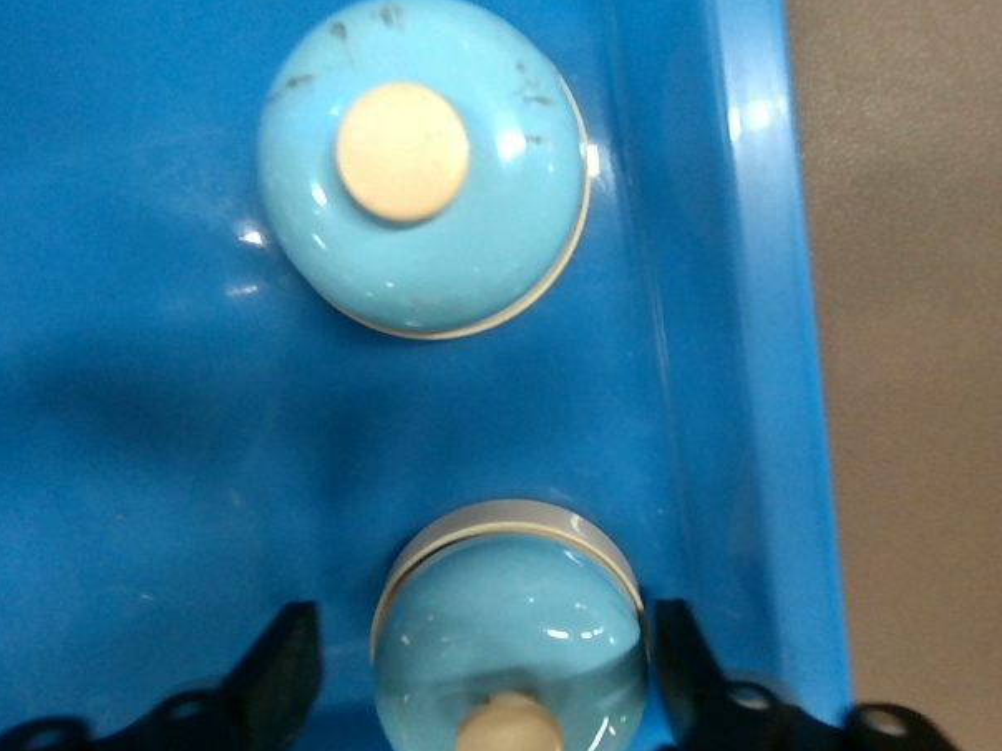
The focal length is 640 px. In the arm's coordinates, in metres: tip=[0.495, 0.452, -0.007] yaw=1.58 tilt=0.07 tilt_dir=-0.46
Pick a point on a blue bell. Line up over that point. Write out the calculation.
Blue bell: pixel (510, 639)
Going straight down, the gripper lands at: (485, 617)
Gap right in the picture ≈ 0.008 m
Gap up in the picture ≈ 0.019 m (measured parallel to the ground, though from here the point appears below the landing spot)
Picture right, in the arm's axes = (cos(yaw), sin(yaw)) = (cos(1.58), sin(1.58)) = (-0.009, 1.000)
Picture up, in the arm's axes = (-sin(yaw), cos(yaw)) = (-1.000, -0.009)
Move = gap right · picture right + gap up · picture up = 0.008 · (-0.009, 1.000) + 0.019 · (-1.000, -0.009) = (-0.019, 0.008) m
Goal = tip + move = (0.495, 0.452) + (-0.019, 0.008) = (0.476, 0.460) m
Length of the move = √((-0.019)² + 0.008²) = 0.021 m
Lined up already (within 0.02 m)? 0.021 ≥ 0.02, so no
